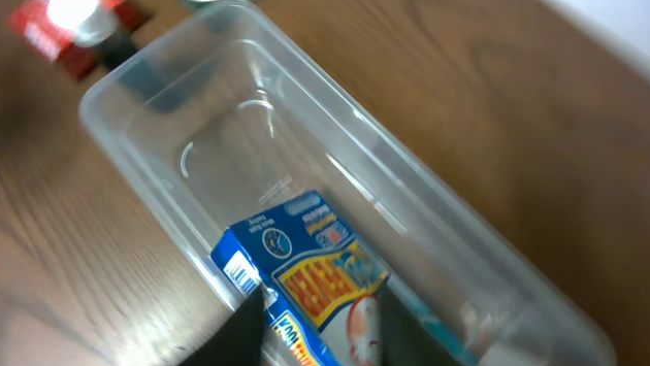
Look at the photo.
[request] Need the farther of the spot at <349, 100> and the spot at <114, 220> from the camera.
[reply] spot at <114, 220>
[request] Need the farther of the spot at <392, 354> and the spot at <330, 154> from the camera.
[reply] spot at <330, 154>
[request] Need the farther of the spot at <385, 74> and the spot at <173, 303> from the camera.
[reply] spot at <385, 74>
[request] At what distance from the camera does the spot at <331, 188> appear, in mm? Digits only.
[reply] 296
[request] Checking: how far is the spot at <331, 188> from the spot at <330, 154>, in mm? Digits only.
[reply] 32
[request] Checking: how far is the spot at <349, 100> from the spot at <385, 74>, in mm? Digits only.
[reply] 136
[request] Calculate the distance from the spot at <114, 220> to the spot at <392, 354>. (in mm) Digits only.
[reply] 291
